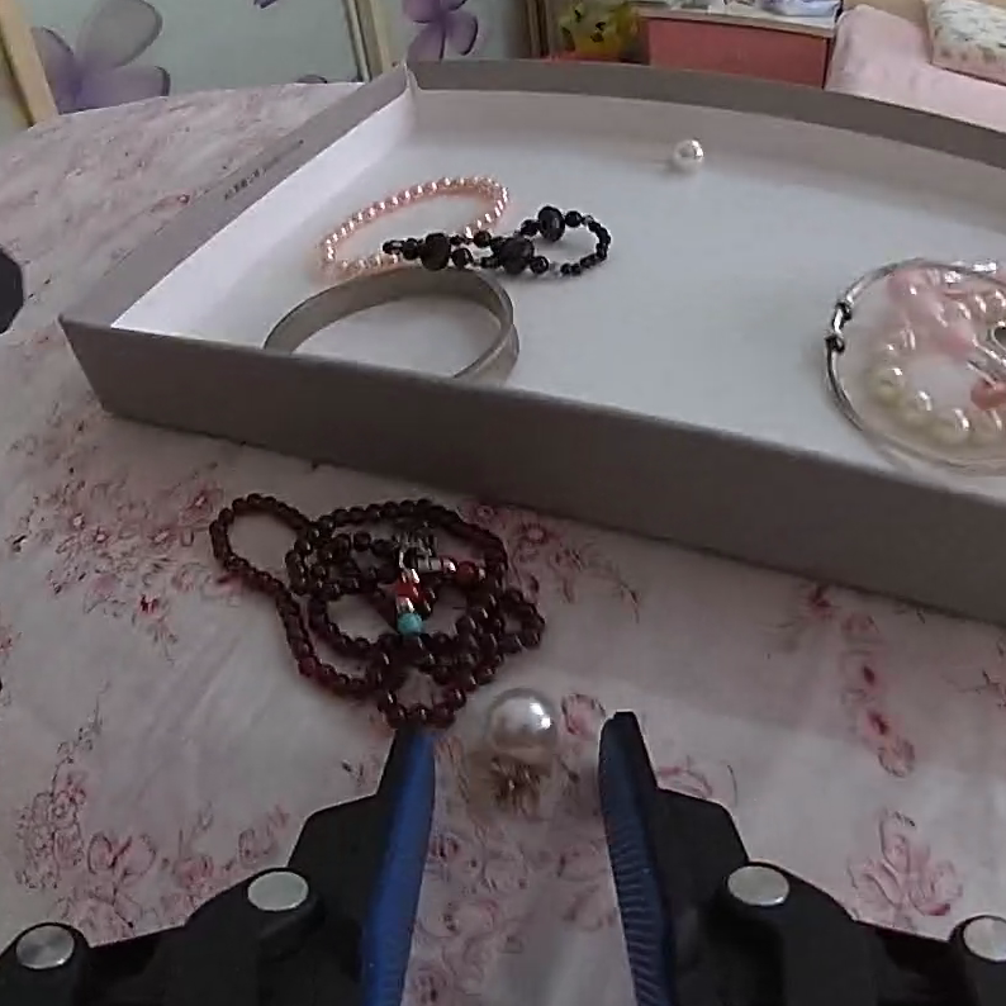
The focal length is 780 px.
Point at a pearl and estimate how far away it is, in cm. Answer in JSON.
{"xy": [522, 730], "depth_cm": 12.6}
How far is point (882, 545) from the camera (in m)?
0.130
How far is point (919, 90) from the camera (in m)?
1.130
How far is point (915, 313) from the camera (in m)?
0.180
